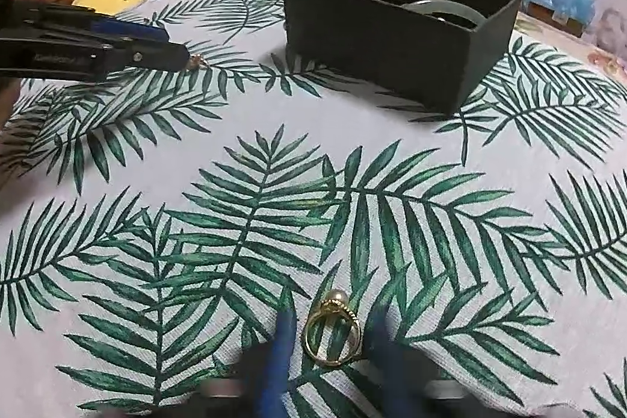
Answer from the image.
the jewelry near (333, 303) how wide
Just about 0.022 meters.
